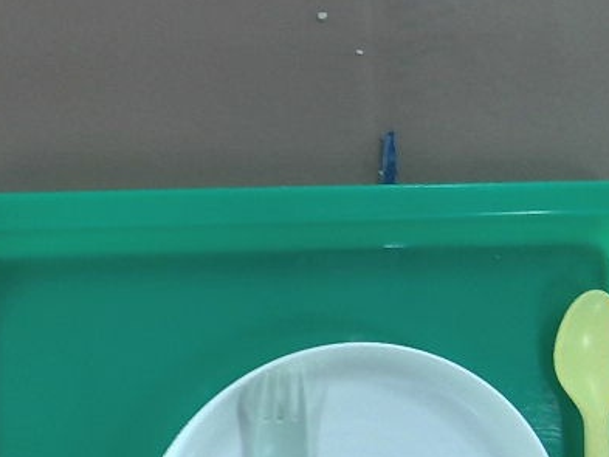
How far does the surface at (498, 192) lie from the point of view of this shot?
A) 29.9 cm
B) 54.8 cm
=> A) 29.9 cm
Work out how far the surface at (28, 137) is from the camera's viewpoint.
A) 29.4 cm
B) 132.2 cm
C) 62.3 cm
=> A) 29.4 cm
Estimate depth: the surface at (289, 166).
A) 31.5 cm
B) 216.5 cm
C) 59.9 cm
D) 113.9 cm
=> A) 31.5 cm
depth from camera for the surface at (296, 371)
A) 145.1 cm
B) 30.0 cm
C) 66.0 cm
=> B) 30.0 cm
So is the surface at (408, 160) further from the camera than 18 cm, would you say?
A) Yes
B) No
=> A) Yes
Checking: how far is the surface at (522, 78) from my camera right now?
A) 21.3 cm
B) 53.9 cm
C) 85.7 cm
D) 33.9 cm
=> D) 33.9 cm
How far away does the surface at (166, 450) sit from the point where this was shot?
A) 29.7 cm
B) 8.7 cm
C) 16.1 cm
=> A) 29.7 cm
need distance the surface at (28, 137) to the surface at (408, 160)
A) 26.1 cm
B) 16.4 cm
C) 41.5 cm
=> B) 16.4 cm
